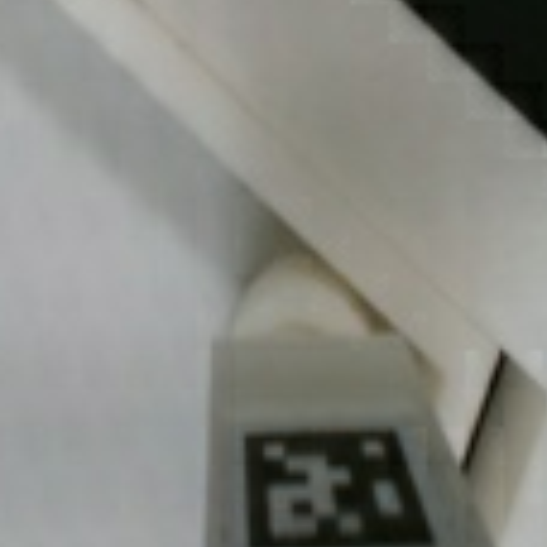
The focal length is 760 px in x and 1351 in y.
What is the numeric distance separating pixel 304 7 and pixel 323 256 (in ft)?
0.08

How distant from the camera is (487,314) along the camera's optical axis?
0.418 ft

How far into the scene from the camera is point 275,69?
0.13 m

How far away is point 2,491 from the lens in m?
0.17

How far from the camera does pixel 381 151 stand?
0.13m

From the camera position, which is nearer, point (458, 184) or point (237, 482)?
point (237, 482)

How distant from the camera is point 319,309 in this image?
0.442 ft

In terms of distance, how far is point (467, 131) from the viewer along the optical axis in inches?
4.93

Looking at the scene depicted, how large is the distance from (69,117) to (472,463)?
0.292ft

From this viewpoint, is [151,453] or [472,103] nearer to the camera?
[472,103]

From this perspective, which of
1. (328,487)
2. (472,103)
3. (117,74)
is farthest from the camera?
(117,74)

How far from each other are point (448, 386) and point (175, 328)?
2.34 inches

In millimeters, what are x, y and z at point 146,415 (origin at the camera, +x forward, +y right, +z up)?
(161, -27, -17)

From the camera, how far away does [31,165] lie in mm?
159

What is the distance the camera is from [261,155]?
0.13 meters

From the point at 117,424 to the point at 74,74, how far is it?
4.2 centimetres

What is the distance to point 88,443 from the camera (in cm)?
16.3

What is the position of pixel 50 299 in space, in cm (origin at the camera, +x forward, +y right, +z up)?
(16.1, -4.7, -0.3)

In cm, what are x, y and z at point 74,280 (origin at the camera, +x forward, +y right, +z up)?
(16.0, -4.2, -0.1)

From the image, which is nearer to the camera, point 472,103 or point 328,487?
point 328,487

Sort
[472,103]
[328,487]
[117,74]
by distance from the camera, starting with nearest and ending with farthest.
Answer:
[328,487], [472,103], [117,74]

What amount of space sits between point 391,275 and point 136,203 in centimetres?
5.7
